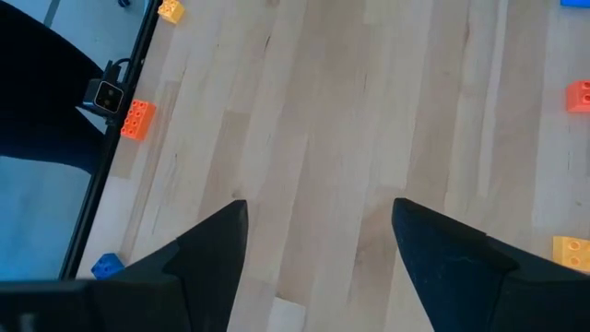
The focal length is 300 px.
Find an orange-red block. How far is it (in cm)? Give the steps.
Pixel: (142, 111)
Edge pixels: (131, 137), (145, 101)
Size in pixels = sqrt((145 - 131)^2 + (137 - 101)^2) = 39 px
Physical size ≈ 6.3 cm
Depth = focal length * physical size / size in pixels = 300 * 6.3 / 39 = 48.5 cm
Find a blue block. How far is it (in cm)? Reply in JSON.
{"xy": [109, 266], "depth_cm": 44.1}
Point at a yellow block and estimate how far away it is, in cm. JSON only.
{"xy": [570, 247], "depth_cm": 31.5}
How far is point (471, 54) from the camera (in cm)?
40.3
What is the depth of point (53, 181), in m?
1.685
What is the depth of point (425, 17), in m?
0.431
